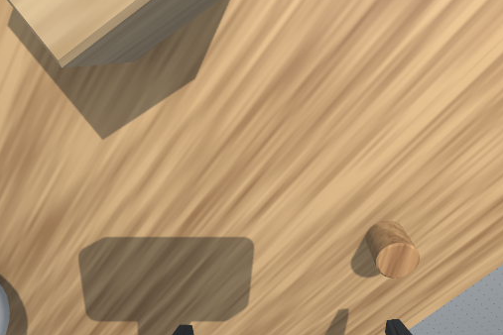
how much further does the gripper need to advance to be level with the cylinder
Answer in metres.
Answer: 0.017
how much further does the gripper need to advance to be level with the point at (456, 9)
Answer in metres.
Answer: 0.036
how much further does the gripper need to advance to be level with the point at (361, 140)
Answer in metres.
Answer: 0.037
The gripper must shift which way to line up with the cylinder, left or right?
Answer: right
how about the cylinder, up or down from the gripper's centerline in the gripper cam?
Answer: up
